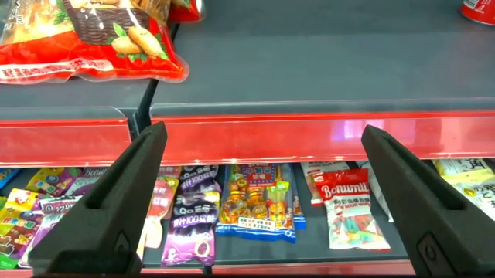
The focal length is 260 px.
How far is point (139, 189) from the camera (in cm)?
9.2
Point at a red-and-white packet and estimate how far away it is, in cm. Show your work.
Pixel: (343, 185)
Endpoints: (341, 170), (359, 248)
Apparent size = √((359 − 341)² + (248 − 170)²) = 80 px
Real size ≈ 14.4 cm
Distance = focal length × real size / apparent size = 260 × 14.4 / 80 = 46.8 cm
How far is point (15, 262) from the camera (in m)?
0.45
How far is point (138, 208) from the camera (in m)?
0.09
